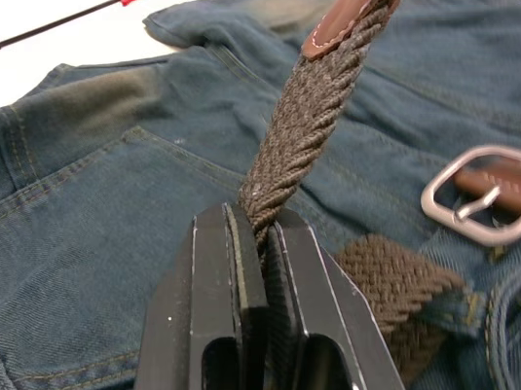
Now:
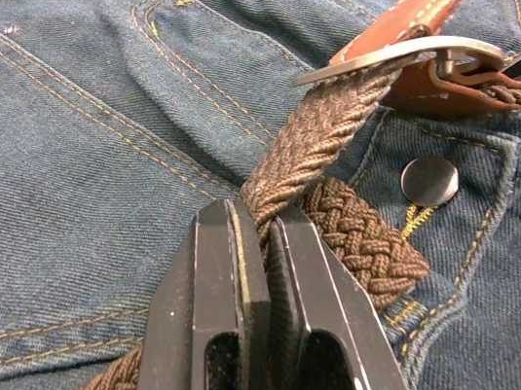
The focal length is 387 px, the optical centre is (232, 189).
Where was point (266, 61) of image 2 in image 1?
[367, 143]
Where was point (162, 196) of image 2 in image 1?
hidden
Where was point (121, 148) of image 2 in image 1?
hidden
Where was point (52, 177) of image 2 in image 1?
hidden
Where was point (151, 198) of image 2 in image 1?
hidden
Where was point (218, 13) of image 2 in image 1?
hidden
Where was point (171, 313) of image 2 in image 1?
on the gripper
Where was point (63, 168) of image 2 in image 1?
hidden
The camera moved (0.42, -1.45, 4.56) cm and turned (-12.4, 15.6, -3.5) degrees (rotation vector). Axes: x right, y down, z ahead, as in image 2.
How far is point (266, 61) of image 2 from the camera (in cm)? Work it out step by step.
Match in image 1: (367, 143)
Lens distortion: small
Corrected for the turn = (367, 143) rotated by (12.4, -15.6, 3.5) degrees = (265, 64)
Shift in y = 64 - 61 = 3 px, too small to triangulate
Estimated depth ~ 15.2 cm
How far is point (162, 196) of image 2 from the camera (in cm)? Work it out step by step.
Match in image 1: hidden, so can't triangulate
Estimated depth ~ 11.4 cm
